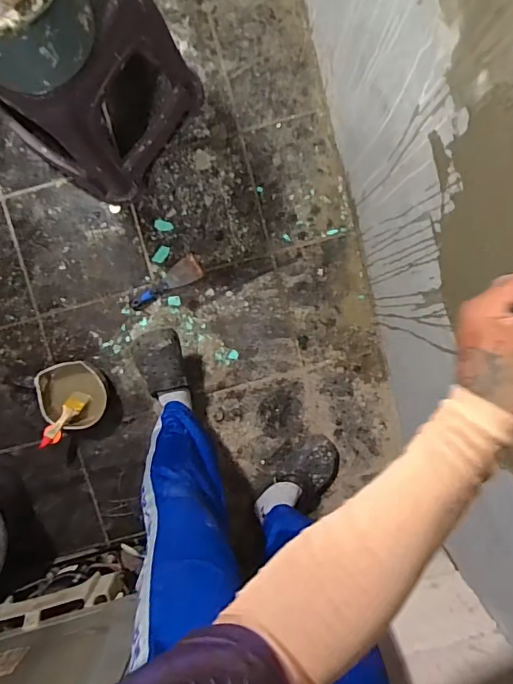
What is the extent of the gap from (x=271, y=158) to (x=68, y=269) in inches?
22.31

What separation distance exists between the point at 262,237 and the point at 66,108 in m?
0.537

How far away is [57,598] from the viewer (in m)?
1.048

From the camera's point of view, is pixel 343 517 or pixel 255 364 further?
pixel 255 364

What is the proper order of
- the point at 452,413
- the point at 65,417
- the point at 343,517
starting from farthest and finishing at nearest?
the point at 65,417 > the point at 343,517 > the point at 452,413

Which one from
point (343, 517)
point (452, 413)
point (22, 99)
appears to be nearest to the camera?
point (452, 413)

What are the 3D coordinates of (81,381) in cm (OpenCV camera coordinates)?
(-44.3, 10.1, 124.9)

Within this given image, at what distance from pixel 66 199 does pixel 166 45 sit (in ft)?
1.520

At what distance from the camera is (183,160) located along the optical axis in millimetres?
1209

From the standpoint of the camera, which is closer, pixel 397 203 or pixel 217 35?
pixel 397 203

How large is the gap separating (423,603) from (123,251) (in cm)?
103.6

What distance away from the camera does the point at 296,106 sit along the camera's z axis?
3.931 ft

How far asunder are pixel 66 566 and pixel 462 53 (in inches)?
51.31

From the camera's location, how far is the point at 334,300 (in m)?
1.244

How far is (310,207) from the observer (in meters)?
1.228

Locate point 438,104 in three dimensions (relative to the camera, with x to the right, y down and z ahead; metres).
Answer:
(0.228, -0.298, 0.619)

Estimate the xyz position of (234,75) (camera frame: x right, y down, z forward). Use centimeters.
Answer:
(-5.4, -64.6, 119.6)

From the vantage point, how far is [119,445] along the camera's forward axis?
1.268 m

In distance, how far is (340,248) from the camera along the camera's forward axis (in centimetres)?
122.4

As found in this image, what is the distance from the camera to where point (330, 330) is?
1.246 m

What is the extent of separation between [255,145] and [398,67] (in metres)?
0.541

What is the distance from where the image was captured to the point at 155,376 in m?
1.105
